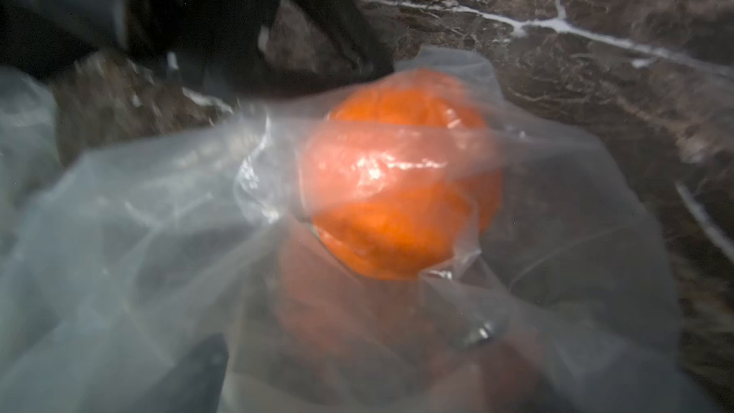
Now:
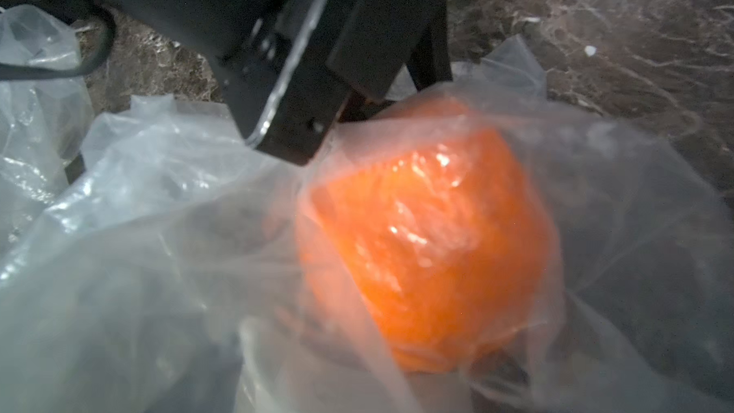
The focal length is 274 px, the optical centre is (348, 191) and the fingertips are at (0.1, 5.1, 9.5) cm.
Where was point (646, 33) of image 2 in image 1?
[523, 77]
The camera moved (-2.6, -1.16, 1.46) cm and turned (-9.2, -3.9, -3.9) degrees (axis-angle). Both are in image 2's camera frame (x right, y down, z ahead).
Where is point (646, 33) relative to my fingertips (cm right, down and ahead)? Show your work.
Same point in image 1: (523, 77)
Lens distortion: small
With the camera's turn undone = (523, 77) rotated by (9.2, 3.9, 3.9) degrees = (577, 29)
Disparity in x = 577 - 646 = -69 px
Pixels from centre = 577 - 348 = 229 px
Depth = (focal length × move right - pixels from centre × move ahead) / disparity = (274 × (-2.6) - 229 × 1.46) / (-69) = (-712.4 - 334.34) / (-69) = -1046.74 / (-69) = 15.2 cm
Right of the camera ≈ 16.6 cm
Down from the camera ≈ -8.2 cm
Offset = (right, down, depth) - fingertips = (16.6, -8.2, 15.2) - (0.1, 5.1, 9.5) = (16.5, -13.3, 5.7) cm
Between the fingers? no
